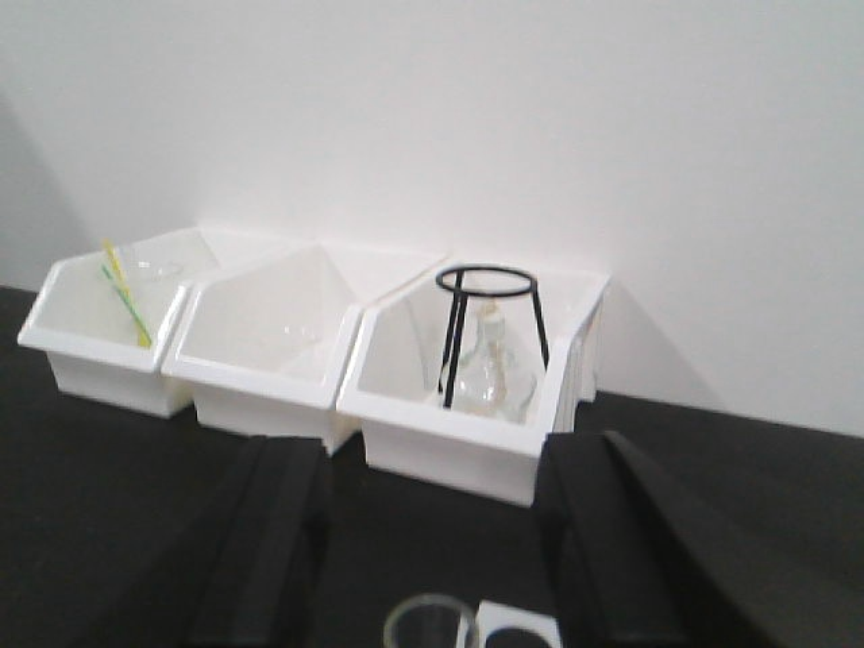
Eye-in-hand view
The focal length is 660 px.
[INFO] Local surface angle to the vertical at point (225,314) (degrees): 9
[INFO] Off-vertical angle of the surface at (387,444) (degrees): 9
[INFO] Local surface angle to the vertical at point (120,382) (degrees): 11
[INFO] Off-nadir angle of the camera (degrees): 71
